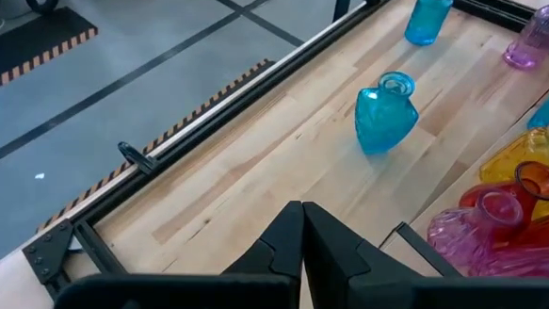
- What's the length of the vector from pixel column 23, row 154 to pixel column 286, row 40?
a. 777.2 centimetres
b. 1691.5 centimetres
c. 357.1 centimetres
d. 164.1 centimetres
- d
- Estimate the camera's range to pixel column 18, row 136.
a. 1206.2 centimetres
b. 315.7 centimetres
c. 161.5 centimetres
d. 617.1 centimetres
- c
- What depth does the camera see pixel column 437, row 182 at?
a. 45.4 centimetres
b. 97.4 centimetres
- a
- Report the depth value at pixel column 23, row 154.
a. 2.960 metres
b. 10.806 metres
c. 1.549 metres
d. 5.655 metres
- c
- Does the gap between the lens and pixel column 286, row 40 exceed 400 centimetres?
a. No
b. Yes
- a
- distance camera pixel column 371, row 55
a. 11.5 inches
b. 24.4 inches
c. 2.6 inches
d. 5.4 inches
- b
